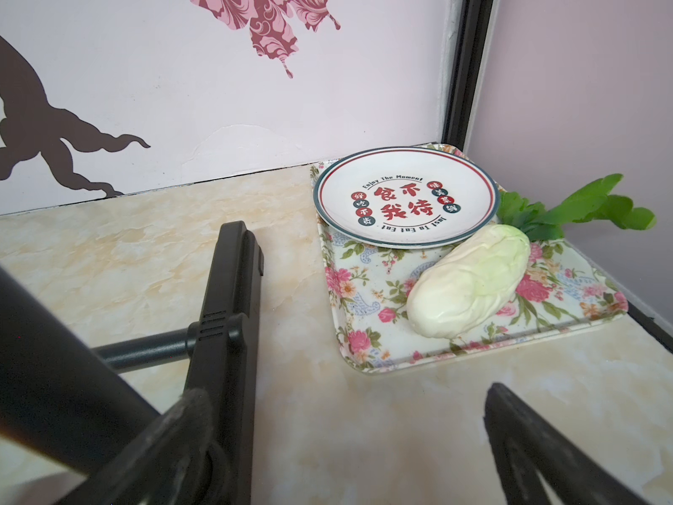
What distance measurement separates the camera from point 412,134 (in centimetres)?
51.5

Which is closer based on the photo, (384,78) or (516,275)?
(516,275)

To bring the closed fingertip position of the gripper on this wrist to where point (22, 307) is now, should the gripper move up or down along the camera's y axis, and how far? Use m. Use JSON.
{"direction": "up", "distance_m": 0.035}

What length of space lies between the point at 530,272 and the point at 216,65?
1.517 feet

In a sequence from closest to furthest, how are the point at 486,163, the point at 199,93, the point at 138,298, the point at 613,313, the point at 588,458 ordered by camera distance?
the point at 588,458
the point at 613,313
the point at 138,298
the point at 199,93
the point at 486,163

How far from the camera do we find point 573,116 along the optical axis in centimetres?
30.1

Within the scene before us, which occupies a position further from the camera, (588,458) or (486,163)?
(486,163)

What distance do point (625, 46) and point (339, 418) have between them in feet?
1.27

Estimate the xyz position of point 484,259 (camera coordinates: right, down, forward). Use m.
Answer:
(0.119, 0.005, 0.221)

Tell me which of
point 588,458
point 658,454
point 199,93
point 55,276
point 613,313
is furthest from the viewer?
point 199,93

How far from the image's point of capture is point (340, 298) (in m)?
0.25

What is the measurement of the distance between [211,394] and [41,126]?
1.538 ft

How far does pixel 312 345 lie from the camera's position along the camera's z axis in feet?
0.74

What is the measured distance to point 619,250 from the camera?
28.2 centimetres

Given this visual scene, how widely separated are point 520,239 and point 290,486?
239mm

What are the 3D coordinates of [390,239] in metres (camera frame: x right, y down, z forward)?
(0.057, -0.013, 0.293)

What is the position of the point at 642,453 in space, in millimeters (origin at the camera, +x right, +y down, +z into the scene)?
(179, 110, 162)

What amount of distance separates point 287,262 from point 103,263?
0.20 metres

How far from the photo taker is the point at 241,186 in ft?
1.37

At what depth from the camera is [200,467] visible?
94mm

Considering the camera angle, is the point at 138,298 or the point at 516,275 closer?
the point at 516,275

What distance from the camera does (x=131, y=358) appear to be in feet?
0.71

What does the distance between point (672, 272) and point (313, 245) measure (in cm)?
34.0

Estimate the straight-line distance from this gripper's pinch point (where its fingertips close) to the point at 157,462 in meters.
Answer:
0.05

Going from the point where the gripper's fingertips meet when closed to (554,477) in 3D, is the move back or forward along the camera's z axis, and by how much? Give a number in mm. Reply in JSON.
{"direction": "back", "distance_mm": 29}

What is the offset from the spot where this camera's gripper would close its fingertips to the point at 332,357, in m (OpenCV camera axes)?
(-0.007, 0.026, 0.119)

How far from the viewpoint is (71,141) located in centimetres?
41.5
